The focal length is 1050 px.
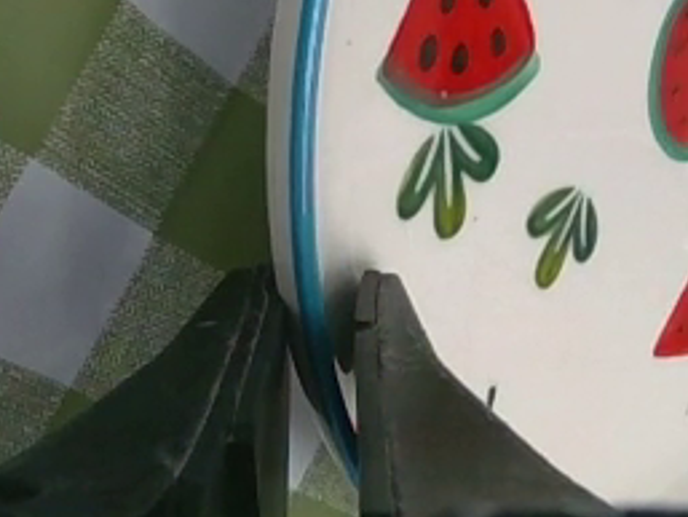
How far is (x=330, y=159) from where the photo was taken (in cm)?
14.1

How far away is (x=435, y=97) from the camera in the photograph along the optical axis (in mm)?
152

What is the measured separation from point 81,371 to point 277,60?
0.053m

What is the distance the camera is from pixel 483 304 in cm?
17.5

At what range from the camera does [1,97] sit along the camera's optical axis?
0.440ft

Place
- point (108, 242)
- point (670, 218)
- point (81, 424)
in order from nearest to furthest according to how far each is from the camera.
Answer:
point (81, 424) < point (108, 242) < point (670, 218)

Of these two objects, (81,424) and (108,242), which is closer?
(81,424)

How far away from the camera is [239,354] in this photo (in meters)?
0.109

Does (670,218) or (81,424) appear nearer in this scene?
(81,424)

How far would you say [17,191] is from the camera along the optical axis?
0.138 metres

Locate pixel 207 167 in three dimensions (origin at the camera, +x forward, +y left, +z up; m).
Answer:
(0.155, 0.020, 0.014)

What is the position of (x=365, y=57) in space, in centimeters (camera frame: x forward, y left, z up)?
(14.1, -0.3, 2.7)

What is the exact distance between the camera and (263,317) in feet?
0.400

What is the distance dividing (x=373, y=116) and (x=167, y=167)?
0.031m

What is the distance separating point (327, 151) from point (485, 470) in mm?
69

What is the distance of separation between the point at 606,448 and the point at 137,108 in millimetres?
121

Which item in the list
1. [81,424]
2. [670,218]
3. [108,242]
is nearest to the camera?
[81,424]

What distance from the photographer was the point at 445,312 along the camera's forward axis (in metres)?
0.170

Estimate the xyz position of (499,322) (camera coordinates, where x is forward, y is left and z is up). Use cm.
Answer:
(17.9, -2.6, -1.1)

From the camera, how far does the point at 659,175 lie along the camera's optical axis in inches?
7.71

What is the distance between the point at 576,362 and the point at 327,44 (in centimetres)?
9.2

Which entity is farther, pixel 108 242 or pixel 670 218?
pixel 670 218
